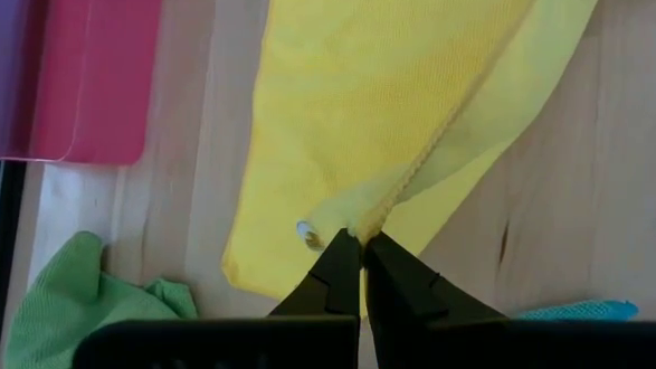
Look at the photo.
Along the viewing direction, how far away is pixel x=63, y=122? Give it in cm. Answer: 37.9
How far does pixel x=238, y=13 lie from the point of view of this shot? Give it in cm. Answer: 31.0
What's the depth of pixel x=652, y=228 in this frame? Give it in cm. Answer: 19.3
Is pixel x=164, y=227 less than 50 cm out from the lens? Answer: Yes.
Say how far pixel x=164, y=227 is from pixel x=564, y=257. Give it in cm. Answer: 29.7
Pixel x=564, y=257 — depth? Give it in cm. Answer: 20.5
